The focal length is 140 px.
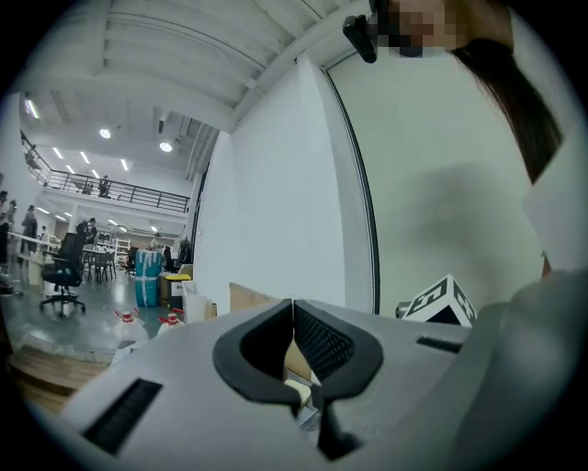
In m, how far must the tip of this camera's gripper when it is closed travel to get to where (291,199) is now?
0.416

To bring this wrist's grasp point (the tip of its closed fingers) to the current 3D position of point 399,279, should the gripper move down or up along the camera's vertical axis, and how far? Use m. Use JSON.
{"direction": "down", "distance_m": 0.099}

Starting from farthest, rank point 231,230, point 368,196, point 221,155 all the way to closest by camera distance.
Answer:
point 221,155 > point 231,230 > point 368,196

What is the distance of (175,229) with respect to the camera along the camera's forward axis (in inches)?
203.68

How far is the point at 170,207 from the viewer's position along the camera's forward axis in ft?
15.999

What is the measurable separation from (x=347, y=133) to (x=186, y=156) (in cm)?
690.1

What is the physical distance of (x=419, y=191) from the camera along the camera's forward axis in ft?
1.209

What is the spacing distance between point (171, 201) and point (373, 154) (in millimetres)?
7342

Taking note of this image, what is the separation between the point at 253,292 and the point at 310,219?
408mm

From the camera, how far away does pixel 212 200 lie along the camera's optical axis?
151.7 centimetres

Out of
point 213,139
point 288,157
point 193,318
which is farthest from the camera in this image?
point 213,139

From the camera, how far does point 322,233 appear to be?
35.9 centimetres

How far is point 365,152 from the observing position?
0.516 m

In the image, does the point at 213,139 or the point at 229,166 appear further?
the point at 213,139

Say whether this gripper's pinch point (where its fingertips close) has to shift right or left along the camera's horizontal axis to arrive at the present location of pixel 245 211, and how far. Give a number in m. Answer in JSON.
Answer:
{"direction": "left", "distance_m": 0.282}

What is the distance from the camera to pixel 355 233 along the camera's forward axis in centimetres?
38.1

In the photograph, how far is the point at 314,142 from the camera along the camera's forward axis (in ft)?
1.364

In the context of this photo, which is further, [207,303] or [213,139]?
[213,139]

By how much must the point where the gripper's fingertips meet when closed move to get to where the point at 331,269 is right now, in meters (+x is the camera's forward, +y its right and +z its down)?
(0.213, 0.085, 0.035)

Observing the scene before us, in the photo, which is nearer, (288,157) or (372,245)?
(372,245)

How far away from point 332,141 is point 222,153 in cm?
184.9

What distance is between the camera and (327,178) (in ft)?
1.195

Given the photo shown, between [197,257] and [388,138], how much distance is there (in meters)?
2.358

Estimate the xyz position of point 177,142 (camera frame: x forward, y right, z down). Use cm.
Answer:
(393.4, -456.9, -362.9)

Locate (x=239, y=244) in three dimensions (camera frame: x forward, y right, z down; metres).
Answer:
(0.771, -0.311, 0.063)

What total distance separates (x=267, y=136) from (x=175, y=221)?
6563 millimetres

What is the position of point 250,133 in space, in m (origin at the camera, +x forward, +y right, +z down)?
(1.001, -0.361, -0.847)
